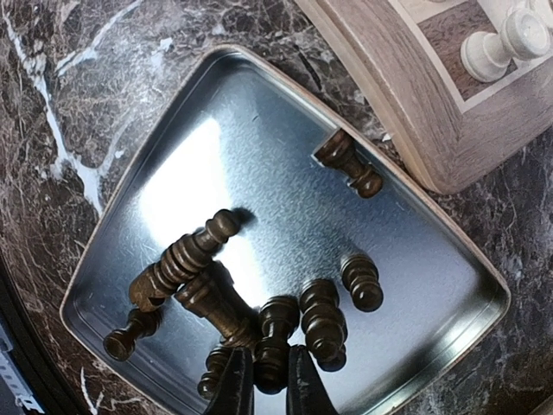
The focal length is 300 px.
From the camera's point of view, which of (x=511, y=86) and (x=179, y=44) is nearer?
(x=511, y=86)

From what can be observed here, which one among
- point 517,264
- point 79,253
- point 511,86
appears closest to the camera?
point 511,86

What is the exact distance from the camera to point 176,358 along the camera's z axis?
0.139 m

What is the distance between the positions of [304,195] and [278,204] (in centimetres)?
1.1

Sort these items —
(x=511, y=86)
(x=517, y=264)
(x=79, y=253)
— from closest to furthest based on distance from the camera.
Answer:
(x=511, y=86), (x=517, y=264), (x=79, y=253)

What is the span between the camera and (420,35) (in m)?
0.077

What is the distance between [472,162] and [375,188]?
3.6cm

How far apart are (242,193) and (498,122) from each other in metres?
0.101

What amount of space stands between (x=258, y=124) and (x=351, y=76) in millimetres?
42

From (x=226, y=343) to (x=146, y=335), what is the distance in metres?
0.041

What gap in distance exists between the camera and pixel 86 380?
157 mm

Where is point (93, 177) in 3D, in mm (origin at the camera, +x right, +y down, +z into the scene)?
(-86, -15, 128)

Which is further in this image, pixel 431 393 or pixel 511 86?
pixel 431 393

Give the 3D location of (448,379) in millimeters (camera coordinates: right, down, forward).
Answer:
(98, 93, 122)

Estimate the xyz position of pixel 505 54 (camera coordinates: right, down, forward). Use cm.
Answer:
(7.2, -4.7, 6.1)

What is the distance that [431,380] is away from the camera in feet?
0.355

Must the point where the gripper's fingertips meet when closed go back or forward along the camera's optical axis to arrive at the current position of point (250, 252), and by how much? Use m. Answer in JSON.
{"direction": "forward", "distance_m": 0.029}

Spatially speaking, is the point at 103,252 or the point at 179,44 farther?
the point at 103,252

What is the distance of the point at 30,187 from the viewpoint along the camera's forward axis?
5.35 inches

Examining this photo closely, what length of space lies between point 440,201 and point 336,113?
5.7 cm

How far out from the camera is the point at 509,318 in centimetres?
11.2

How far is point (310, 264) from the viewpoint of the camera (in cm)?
12.0

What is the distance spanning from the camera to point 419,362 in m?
0.120

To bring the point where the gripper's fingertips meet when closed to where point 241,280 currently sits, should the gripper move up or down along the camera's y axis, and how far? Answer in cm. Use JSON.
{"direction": "up", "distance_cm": 2.1}

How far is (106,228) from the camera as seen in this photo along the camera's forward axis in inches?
5.14

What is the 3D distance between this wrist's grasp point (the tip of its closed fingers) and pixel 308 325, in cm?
1.9

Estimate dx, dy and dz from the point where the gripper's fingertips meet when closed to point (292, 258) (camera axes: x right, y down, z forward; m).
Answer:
(0.009, -0.032, 0.027)
